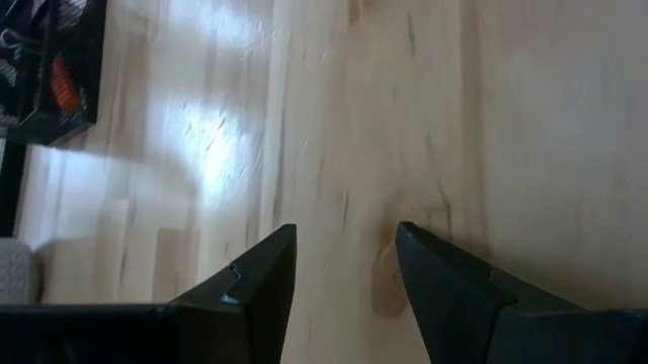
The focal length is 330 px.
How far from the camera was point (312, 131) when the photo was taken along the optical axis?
121 millimetres

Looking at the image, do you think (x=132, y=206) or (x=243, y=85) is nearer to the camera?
(x=243, y=85)

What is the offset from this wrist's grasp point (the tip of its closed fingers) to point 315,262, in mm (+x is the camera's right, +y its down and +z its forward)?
(-14, 8, 4)

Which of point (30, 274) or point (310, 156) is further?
point (30, 274)

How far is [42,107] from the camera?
0.724ft

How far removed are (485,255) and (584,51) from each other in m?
0.055

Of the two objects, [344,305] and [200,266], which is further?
[200,266]

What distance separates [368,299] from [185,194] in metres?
0.102

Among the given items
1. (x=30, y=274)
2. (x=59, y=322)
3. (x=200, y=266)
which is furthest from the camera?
(x=30, y=274)

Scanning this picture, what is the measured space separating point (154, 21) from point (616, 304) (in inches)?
9.56

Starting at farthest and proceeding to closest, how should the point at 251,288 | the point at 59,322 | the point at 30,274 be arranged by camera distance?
the point at 30,274, the point at 251,288, the point at 59,322

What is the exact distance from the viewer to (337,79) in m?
0.117

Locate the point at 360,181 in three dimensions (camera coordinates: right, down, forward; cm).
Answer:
(1.2, -0.1, 10.9)

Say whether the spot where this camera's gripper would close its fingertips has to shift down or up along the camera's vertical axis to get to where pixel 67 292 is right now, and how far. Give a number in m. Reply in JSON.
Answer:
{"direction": "down", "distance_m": 0.056}

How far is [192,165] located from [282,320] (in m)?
0.101

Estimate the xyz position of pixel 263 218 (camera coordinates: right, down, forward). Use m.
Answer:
(-0.024, 0.014, 0.129)

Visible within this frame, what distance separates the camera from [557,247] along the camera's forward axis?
0.076 meters

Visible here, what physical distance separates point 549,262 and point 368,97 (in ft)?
0.228

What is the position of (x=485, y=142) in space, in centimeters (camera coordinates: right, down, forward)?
(4.3, -1.1, 8.8)

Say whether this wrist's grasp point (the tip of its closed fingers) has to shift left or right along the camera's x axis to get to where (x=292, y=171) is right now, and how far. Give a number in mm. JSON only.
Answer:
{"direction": "left", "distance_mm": 23}

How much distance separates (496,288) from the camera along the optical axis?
6.4 cm

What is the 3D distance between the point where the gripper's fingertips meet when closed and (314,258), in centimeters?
1.6

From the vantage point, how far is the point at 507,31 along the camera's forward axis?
8.6cm

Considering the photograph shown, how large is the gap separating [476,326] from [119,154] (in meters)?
0.213

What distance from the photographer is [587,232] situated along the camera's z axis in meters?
0.073

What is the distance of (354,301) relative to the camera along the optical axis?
0.105 m

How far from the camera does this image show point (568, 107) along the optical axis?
0.255 ft
